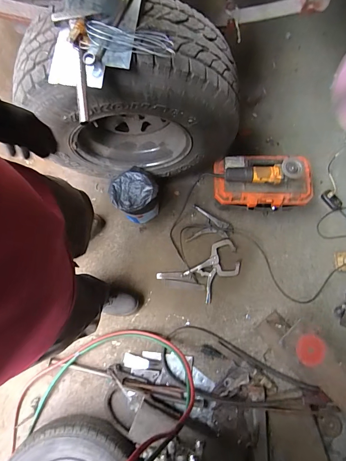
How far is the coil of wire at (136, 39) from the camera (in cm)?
70.5
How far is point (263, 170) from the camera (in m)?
1.091
